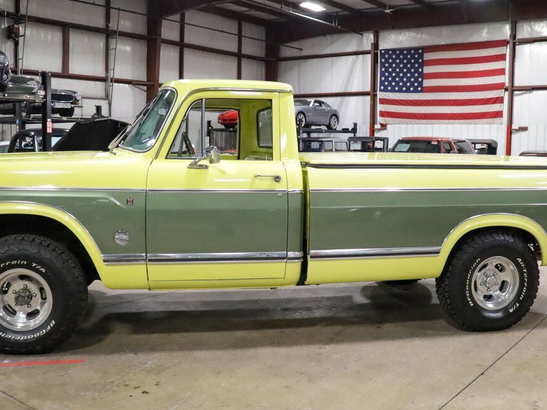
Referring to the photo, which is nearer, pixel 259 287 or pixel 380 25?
pixel 259 287

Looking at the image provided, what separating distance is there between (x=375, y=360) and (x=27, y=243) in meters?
2.74

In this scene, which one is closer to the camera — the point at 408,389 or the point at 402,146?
the point at 408,389

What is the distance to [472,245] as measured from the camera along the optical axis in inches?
196

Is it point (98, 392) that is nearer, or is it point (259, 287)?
point (98, 392)

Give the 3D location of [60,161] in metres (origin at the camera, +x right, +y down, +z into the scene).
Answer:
(-1.60, -0.33, 4.43)

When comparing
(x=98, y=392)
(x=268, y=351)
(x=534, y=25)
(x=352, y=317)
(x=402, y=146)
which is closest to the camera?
(x=98, y=392)

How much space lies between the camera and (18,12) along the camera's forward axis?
18461 millimetres

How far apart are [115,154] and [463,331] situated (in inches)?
131

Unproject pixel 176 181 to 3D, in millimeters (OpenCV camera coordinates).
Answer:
(-727, -173, 4399)

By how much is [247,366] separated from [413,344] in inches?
56.0

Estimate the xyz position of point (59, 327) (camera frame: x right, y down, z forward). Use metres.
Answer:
(-1.59, 0.91, 4.39)

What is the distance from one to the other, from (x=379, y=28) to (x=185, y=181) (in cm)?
2241

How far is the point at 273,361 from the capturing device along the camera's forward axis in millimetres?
4422

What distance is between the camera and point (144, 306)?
19.2 feet

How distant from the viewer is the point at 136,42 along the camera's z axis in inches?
879

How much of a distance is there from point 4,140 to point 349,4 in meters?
14.4

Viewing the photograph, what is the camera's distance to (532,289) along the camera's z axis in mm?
5086

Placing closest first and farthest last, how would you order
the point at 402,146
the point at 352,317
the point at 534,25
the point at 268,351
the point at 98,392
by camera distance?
the point at 98,392
the point at 268,351
the point at 352,317
the point at 402,146
the point at 534,25

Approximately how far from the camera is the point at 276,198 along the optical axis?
4496 millimetres

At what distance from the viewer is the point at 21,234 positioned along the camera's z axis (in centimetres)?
445

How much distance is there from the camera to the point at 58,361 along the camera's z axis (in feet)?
14.3

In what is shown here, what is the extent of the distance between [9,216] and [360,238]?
2.72 metres
